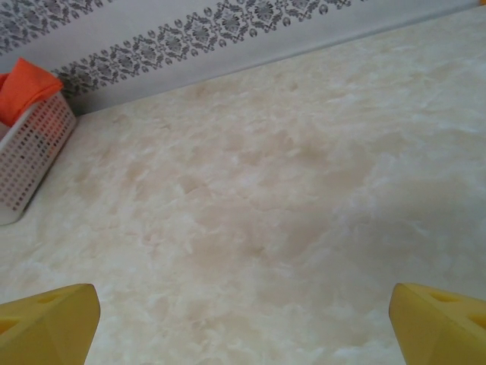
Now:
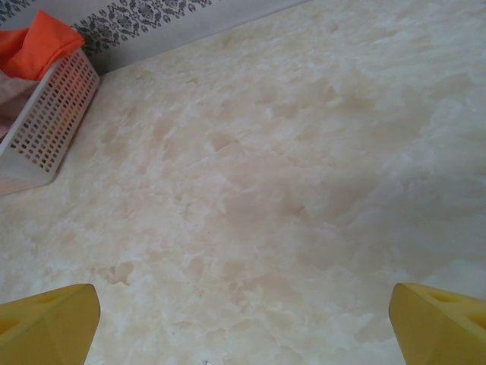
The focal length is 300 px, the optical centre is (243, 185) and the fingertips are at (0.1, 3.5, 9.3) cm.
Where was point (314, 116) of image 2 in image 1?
[274, 164]
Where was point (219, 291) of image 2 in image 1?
[182, 331]
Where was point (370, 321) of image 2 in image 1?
[321, 355]
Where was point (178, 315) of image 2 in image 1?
[140, 356]
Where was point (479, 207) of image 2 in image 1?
[411, 248]
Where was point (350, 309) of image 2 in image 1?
[303, 345]
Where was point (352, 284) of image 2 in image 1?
[305, 320]
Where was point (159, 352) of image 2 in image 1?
out of view
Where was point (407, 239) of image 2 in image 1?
[352, 277]
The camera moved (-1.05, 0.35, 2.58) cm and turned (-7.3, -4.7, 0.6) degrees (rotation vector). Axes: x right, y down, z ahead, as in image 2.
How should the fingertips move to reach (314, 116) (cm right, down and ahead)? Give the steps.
In image 1: (274, 164)
Lens distortion: small
With the camera's turn undone = (274, 164) rotated by (7.3, 4.7, -0.6) degrees = (300, 124)
Disparity in x = 300 - 314 = -14 px
Pixels from centre = 300 - 243 = 57 px
Depth = (focal length * move right - pixels from centre * move ahead) / disparity = (300 * (-1.05) - 57 * 2.58) / (-14) = (-315 - 147.06) / (-14) = -462.06 / (-14) = 33.0 cm
Right of the camera = (x - centre x) * depth / focal length = (314 - 243) * 33.0 / 300 = 7.8 cm
Down from the camera = (y - centre y) * depth / focal length = (116 - 185) * 33.0 / 300 = -7.6 cm
Offset = (right, down, depth) - fingertips = (7.8, -7.6, 33.0) - (0.1, 3.5, 9.3) = (7.7, -11.1, 23.7) cm
Is that point where the fingertips would close? no
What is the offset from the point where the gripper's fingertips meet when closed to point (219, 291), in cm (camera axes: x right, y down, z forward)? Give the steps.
In image 1: (182, 331)
Lens distortion: small
With the camera's turn undone = (182, 331) rotated by (7.3, 4.7, -0.6) degrees = (211, 285)
Disparity in x = 211 - 219 = -8 px, too small to triangulate
Estimated depth ≈ 27.6 cm
Right of the camera = (x - centre x) * depth / focal length = (219 - 243) * 27.6 / 300 = -2.2 cm
Down from the camera = (y - centre y) * depth / focal length = (291 - 185) * 27.6 / 300 = 9.8 cm
Offset = (right, down, depth) - fingertips = (-2.2, 9.8, 27.6) - (0.1, 3.5, 9.3) = (-2.3, 6.3, 18.3) cm
Is that point where the fingertips would close? no
